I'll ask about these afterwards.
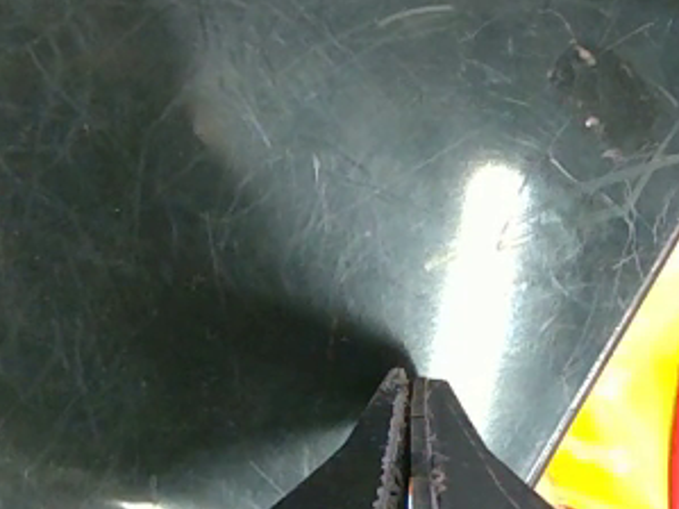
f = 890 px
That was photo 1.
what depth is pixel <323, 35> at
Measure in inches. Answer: 4.8
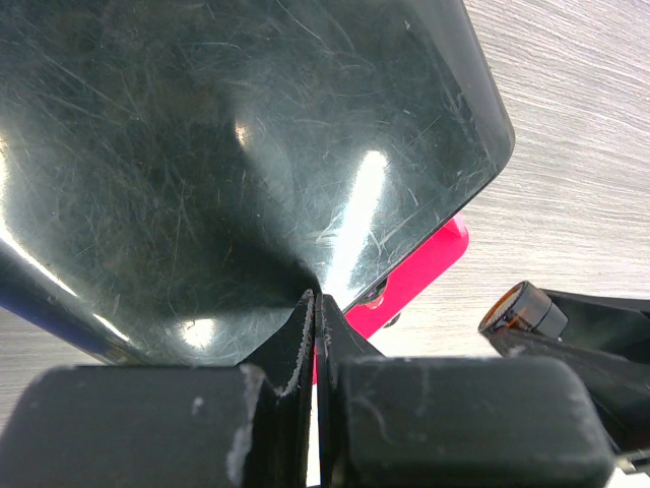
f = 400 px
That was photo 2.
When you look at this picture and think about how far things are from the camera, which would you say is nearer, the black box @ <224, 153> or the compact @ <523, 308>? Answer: black box
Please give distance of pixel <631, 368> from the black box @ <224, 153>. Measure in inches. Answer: 8.4
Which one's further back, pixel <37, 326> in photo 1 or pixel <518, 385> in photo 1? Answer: pixel <518, 385> in photo 1
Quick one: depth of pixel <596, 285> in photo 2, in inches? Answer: 21.6
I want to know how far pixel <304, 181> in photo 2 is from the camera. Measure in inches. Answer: 4.8
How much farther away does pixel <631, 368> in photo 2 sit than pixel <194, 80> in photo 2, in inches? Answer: 3.6
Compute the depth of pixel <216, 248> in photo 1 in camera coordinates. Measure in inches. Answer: 4.9
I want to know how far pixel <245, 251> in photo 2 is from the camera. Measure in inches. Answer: 4.9
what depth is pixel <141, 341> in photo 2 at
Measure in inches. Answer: 4.7
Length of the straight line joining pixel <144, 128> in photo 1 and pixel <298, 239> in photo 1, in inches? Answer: 1.0
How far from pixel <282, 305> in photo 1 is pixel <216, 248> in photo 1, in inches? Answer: 0.5
